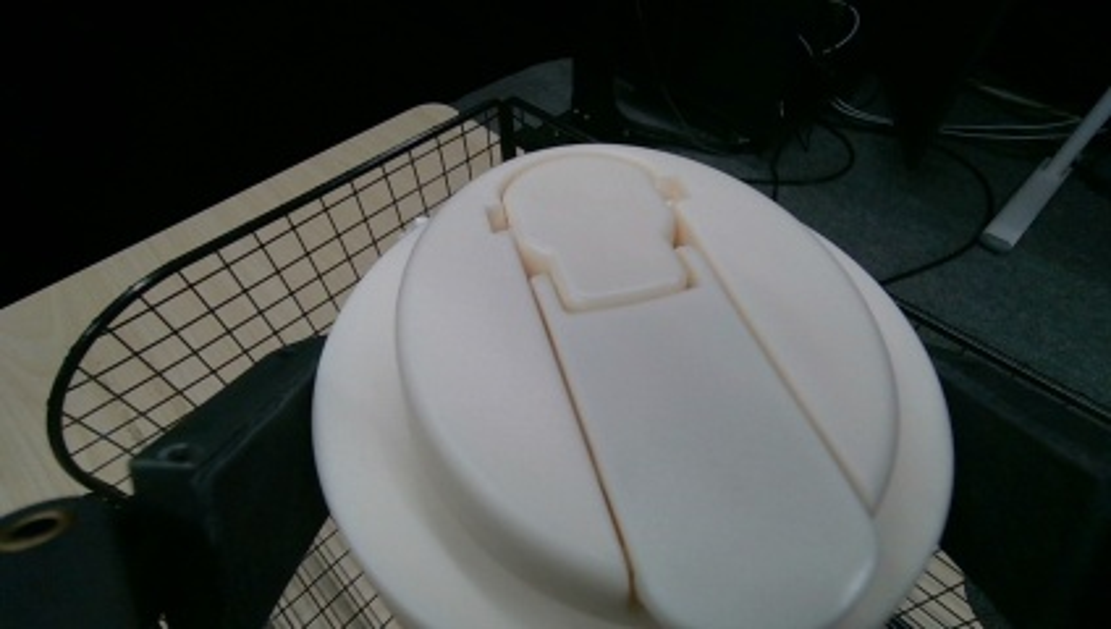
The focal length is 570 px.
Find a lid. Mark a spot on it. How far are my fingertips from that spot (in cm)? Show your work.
Where the fingertips would meet: pixel (599, 347), depth ≈ 11.2 cm
Lid: pixel (645, 360), depth ≈ 6.5 cm
Forward = object depth − fingertip depth = 6.5 − 11.2 = -4.7 cm
Right of the fingertips ≈ 0.2 cm
Down from the fingertips ≈ -0.1 cm
Total distance = √(forward² + right² + down²) = √((-4.7)² + 0.2² + (-0.1)²) = 4.7 cm
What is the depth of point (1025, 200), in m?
1.393
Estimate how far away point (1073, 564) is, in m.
0.061
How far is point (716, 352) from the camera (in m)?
0.066
